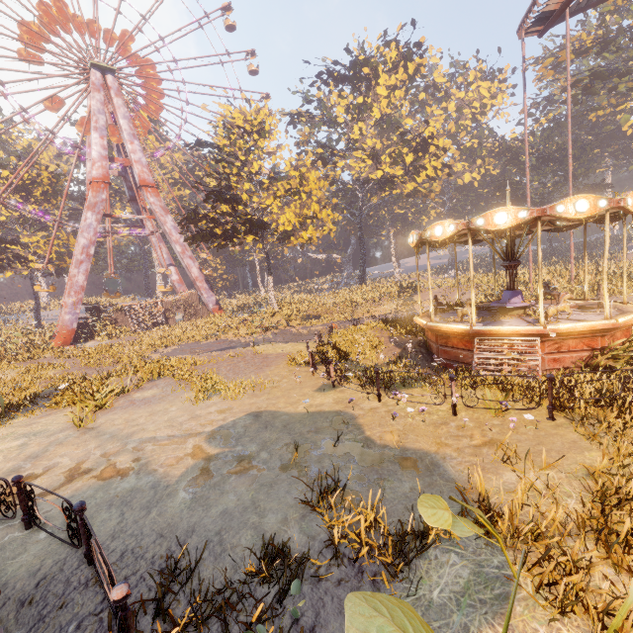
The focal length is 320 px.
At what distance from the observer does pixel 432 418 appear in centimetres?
768

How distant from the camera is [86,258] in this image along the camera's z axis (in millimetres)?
29656

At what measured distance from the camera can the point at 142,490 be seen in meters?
6.22

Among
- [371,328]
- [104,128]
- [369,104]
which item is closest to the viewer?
[371,328]

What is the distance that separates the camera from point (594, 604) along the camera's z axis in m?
3.31

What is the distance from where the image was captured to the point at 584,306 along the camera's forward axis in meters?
13.6

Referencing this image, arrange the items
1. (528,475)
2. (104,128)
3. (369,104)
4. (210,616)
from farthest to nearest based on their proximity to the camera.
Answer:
(369,104) > (104,128) > (528,475) > (210,616)

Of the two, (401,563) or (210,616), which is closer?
(210,616)

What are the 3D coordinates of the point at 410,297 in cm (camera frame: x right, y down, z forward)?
(963, -197, 3228)

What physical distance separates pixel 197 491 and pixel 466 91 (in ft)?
223

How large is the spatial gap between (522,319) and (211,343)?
20.8 m

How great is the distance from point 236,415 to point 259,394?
158cm

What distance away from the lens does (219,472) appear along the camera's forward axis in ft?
21.4

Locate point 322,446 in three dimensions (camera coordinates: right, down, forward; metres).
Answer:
(0.14, 2.90, 7.05)

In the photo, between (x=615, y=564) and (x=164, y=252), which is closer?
(x=615, y=564)

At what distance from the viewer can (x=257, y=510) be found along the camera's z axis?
5254 mm

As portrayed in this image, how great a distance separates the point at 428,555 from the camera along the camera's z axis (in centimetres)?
408

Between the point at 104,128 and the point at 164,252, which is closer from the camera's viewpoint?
the point at 104,128

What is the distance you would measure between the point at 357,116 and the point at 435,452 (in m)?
42.2

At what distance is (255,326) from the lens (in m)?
28.4

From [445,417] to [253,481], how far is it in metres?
4.67

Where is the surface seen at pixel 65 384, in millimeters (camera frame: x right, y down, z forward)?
(-10583, 2860, 13359)

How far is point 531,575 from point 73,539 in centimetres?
620
